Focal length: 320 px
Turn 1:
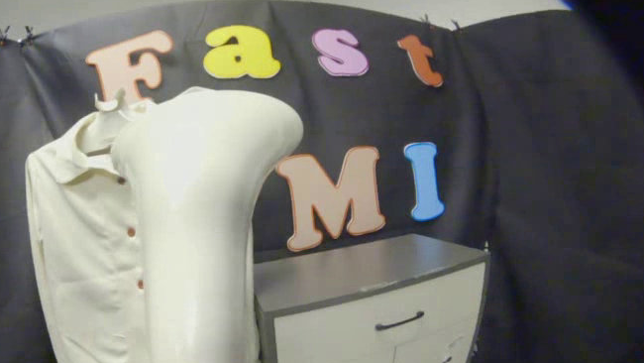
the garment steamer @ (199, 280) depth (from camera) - 9 centimetres
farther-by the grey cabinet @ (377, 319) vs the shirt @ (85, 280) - 14 centimetres
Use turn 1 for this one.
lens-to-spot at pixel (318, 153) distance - 100 centimetres
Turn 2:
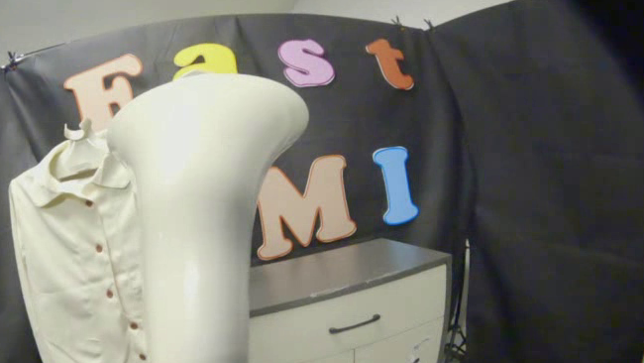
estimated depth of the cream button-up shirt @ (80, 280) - 46 centimetres
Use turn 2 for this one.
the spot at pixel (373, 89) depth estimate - 121 centimetres
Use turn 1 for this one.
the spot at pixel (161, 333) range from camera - 8 centimetres
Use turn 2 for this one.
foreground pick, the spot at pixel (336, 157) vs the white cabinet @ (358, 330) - the white cabinet @ (358, 330)
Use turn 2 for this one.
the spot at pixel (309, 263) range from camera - 83 centimetres
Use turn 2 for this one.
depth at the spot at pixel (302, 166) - 106 centimetres
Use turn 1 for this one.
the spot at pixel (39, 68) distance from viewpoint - 70 centimetres
